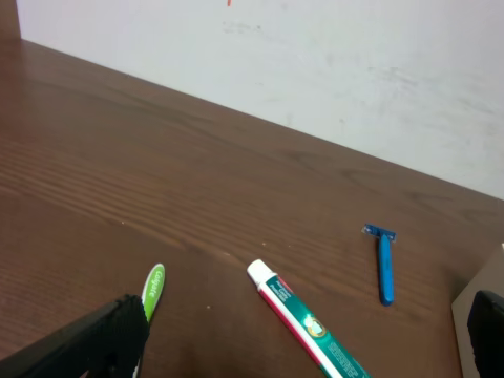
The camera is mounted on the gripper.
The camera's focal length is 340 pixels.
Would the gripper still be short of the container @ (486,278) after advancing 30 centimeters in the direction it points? Nope.
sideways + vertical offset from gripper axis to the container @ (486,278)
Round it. 17 centimeters right, then 13 centimeters down.
